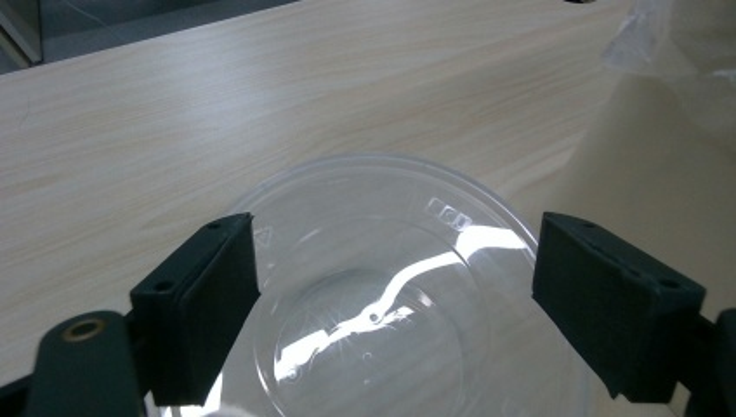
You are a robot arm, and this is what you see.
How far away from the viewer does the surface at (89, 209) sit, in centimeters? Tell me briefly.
About 20.4 centimeters from the camera.
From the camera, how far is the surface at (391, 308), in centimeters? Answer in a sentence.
It's roughly 17.9 centimeters from the lens.
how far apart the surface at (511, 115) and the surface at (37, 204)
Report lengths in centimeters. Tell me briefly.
About 28.7 centimeters apart.
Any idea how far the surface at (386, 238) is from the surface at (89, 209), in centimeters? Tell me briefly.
Straight line: 16.2 centimeters.
